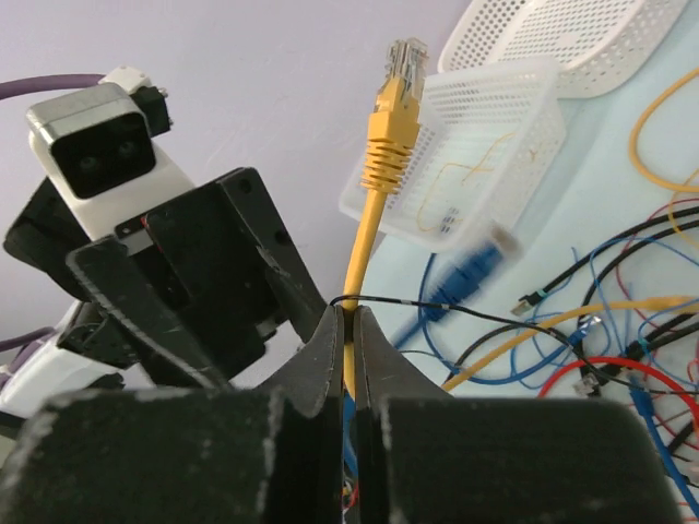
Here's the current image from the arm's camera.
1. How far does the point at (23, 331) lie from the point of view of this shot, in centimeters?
68
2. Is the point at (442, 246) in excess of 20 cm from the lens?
Yes.
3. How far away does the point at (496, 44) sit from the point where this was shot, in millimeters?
740
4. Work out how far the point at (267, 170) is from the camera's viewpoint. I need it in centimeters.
73
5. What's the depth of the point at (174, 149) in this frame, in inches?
26
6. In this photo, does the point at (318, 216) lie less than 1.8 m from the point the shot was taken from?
Yes.
